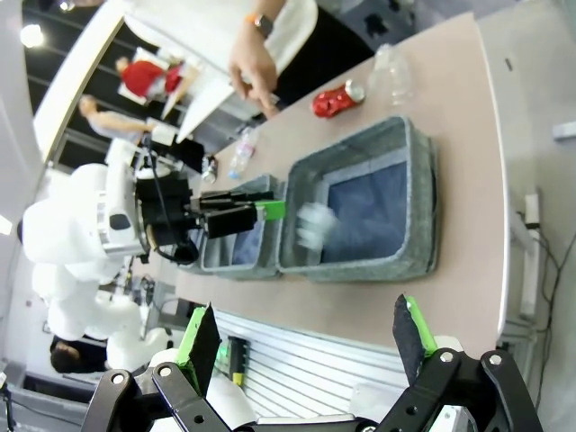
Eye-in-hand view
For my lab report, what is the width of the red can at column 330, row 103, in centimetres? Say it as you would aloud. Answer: Five centimetres
